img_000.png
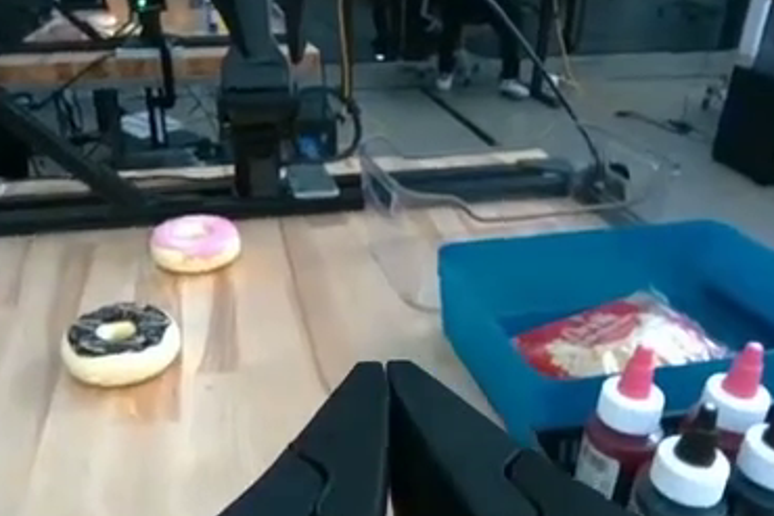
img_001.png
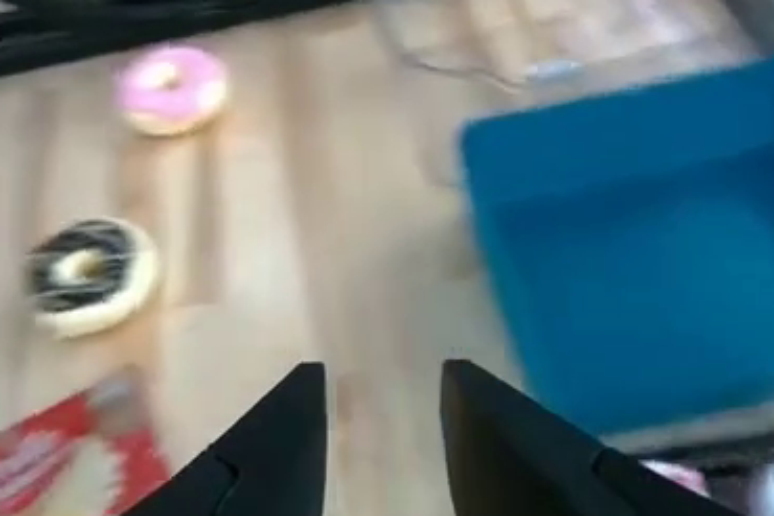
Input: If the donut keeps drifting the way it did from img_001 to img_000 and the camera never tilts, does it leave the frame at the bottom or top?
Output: bottom
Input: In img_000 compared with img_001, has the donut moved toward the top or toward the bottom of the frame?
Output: toward the bottom
